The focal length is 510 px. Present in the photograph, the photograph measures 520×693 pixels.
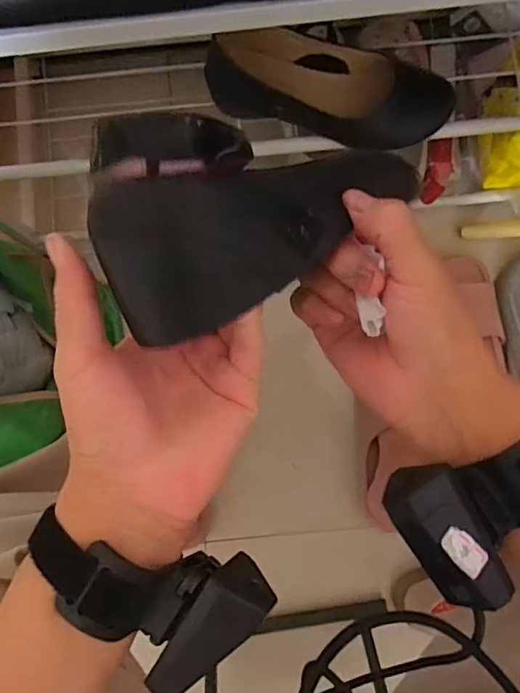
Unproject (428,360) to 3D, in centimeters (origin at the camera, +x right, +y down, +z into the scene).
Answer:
(8.4, 0.7, 25.3)

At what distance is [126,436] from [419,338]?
0.485 ft

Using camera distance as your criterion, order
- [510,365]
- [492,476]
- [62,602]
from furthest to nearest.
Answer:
[510,365] > [492,476] > [62,602]

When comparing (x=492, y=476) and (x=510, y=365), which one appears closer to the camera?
(x=492, y=476)

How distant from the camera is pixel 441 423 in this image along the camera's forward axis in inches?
10.09

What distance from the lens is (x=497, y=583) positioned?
9.19 inches

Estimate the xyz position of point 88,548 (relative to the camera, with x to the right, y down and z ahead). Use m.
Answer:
(-0.074, 0.087, 0.220)

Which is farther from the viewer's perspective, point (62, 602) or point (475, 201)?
point (475, 201)

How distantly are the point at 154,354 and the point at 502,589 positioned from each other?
0.201 m

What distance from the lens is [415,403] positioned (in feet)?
0.857

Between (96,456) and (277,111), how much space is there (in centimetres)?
40.6

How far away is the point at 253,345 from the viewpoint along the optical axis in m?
0.253

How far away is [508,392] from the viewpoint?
24.5 centimetres

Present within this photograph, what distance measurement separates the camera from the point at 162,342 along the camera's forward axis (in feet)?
0.751

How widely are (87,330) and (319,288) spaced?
0.125 m

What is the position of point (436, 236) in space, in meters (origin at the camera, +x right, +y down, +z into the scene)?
(0.273, -0.171, 0.788)

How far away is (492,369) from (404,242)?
2.95 inches

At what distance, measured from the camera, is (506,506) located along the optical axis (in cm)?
24.0

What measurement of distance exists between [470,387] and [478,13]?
69.5 centimetres

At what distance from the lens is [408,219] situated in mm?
242

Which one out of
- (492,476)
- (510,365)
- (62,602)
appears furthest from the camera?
(510,365)

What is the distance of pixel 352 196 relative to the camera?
256 millimetres

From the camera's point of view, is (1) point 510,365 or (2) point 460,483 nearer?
(2) point 460,483
